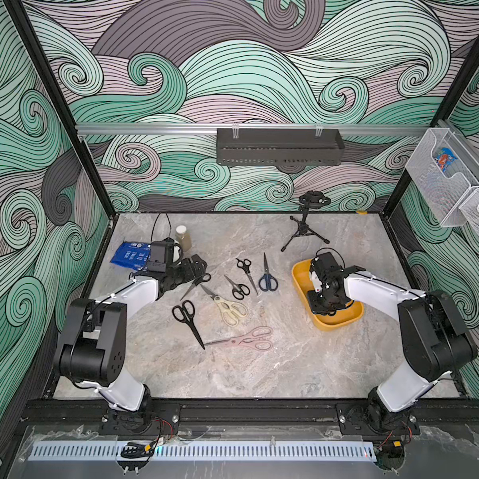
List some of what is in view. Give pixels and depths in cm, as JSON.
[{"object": "large black scissors", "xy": [185, 313], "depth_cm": 94.1}, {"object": "cream kitchen scissors", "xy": [230, 311], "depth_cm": 93.8}, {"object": "pink scissors", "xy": [254, 339], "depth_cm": 88.5}, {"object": "small spice bottle", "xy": [184, 238], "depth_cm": 104.8}, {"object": "black mini tripod", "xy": [312, 199], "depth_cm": 88.7}, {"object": "black base rail", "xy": [81, 415], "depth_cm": 76.2}]
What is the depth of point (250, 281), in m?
1.022
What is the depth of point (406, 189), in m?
1.144
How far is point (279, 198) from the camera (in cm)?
123.5
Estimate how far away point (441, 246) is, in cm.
96.1
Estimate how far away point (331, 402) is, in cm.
78.3
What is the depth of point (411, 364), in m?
0.503
